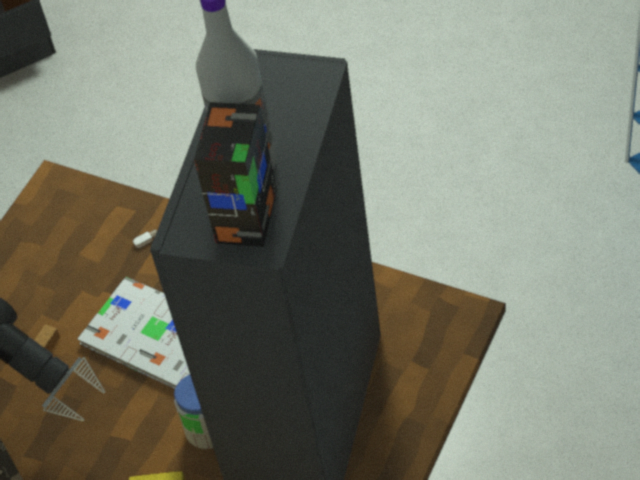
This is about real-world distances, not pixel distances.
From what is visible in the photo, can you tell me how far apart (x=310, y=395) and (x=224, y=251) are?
1.057 feet

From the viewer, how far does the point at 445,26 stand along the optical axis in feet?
13.238

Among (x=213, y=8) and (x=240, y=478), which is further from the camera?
(x=240, y=478)

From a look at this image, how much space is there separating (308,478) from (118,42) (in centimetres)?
215.7

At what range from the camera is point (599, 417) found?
10.657 feet

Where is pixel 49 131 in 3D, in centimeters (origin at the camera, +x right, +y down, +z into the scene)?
(-72.6, -29.1, 394.6)

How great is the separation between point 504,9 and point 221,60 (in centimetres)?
242.4

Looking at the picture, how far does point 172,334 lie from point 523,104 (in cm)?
156.3

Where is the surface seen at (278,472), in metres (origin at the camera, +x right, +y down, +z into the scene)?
(-0.064, 0.358, 2.264)

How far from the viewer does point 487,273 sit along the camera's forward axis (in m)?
3.516

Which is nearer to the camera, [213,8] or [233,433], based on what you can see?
[213,8]

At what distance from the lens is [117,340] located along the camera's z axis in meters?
2.592

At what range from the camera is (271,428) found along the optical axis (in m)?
2.155

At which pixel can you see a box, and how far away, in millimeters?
(236,173), 1733 millimeters

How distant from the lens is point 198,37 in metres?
4.107

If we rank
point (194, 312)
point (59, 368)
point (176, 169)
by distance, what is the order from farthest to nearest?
point (176, 169) → point (59, 368) → point (194, 312)

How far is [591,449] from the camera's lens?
3.202 meters

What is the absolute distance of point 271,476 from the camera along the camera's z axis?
2.281 m
